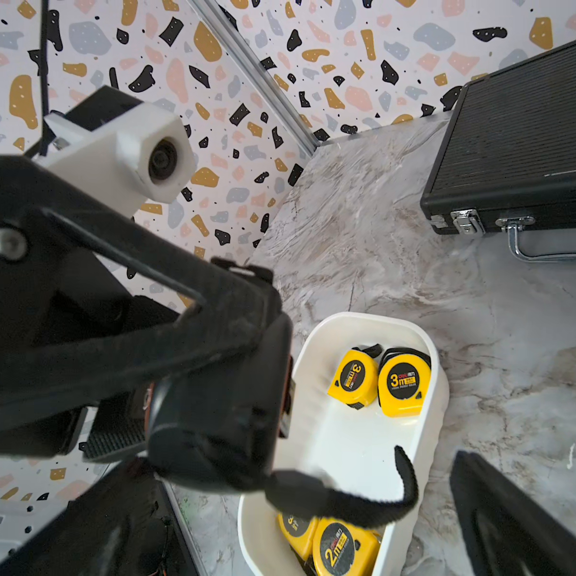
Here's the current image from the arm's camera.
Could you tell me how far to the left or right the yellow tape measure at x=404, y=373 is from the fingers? Right: 10.0 cm.
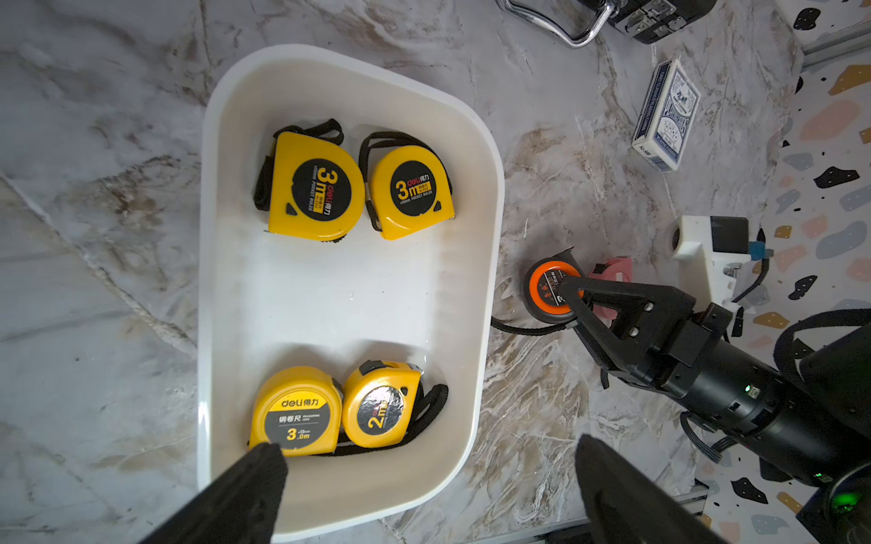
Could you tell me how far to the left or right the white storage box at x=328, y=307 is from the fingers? Left: 7.5 cm.
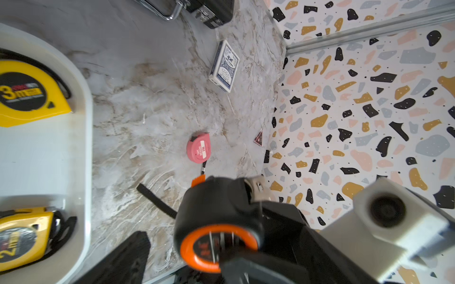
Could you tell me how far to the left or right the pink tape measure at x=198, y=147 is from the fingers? Left: 5.9 cm.
